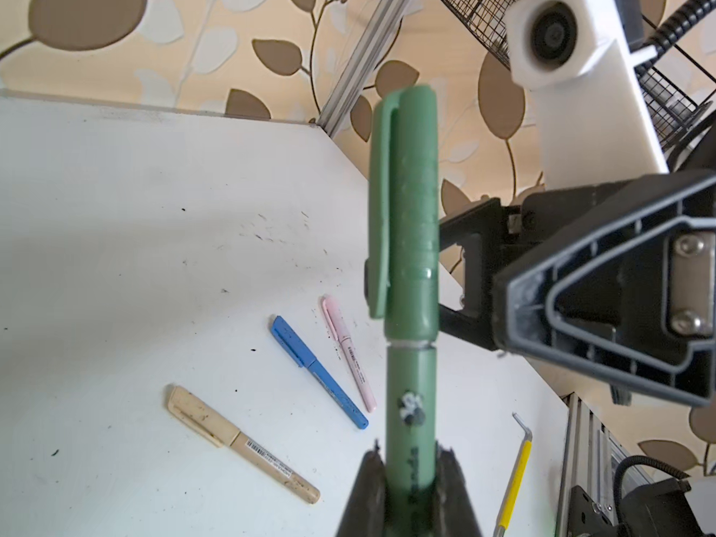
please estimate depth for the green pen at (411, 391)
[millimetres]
76 millimetres
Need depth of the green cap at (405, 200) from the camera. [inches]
3.1 inches
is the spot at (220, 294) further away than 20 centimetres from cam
yes
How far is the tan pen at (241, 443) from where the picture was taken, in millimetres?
295 millimetres
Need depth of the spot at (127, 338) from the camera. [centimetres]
31.3 centimetres
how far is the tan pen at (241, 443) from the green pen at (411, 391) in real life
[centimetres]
26.0 centimetres
